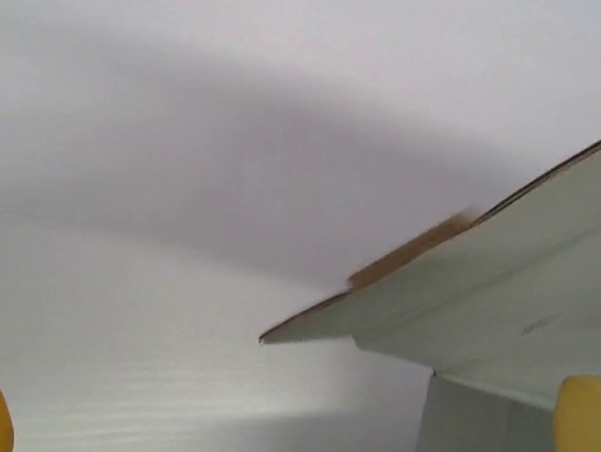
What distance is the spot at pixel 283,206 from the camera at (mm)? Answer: 261 mm
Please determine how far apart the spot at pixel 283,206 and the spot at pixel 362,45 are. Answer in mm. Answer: 127 mm
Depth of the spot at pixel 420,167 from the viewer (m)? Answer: 0.318 m
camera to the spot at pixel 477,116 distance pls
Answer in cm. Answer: 36.1 cm
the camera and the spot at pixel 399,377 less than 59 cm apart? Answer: yep
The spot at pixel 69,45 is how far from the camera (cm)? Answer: 23.1 cm
